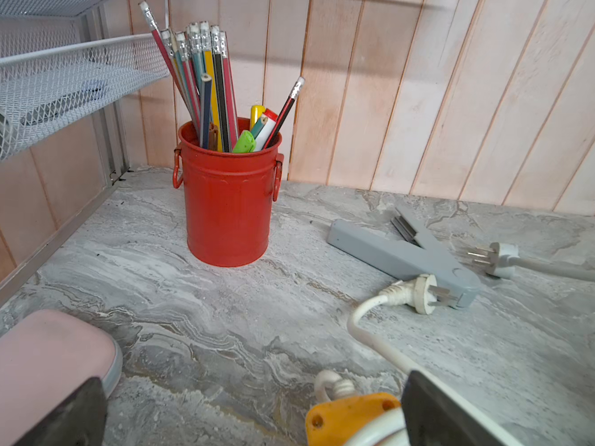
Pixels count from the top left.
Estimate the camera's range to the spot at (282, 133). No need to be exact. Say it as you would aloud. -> forty-three centimetres
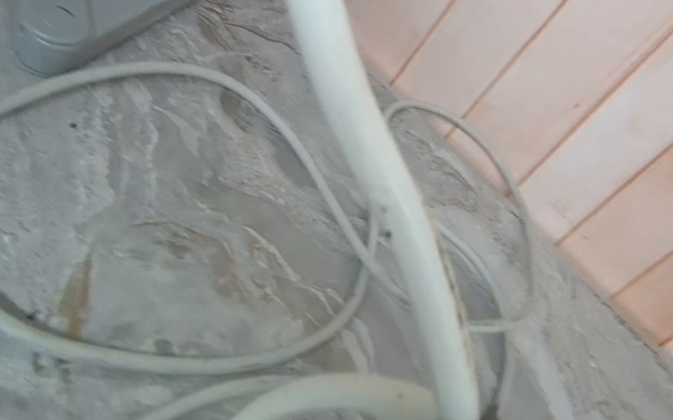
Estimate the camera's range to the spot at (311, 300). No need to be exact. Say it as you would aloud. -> thirty-two centimetres
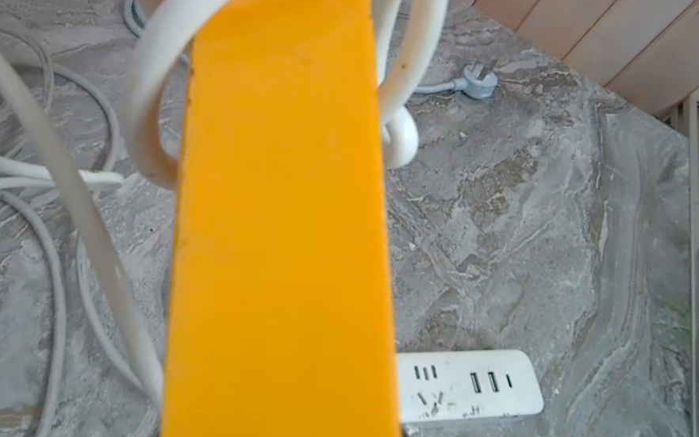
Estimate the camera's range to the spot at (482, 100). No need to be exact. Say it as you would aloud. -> fifty-seven centimetres
